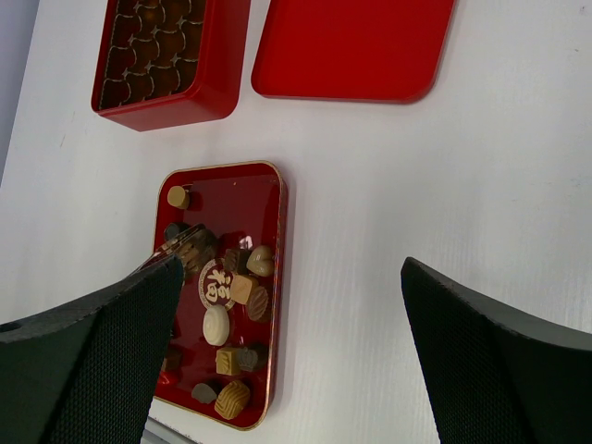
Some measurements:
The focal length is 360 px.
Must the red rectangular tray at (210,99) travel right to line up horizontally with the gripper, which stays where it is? Yep
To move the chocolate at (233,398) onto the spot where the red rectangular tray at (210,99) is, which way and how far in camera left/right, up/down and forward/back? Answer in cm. 3.3 to the left, 27.6 up, 5.6 forward
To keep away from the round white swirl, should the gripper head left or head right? right
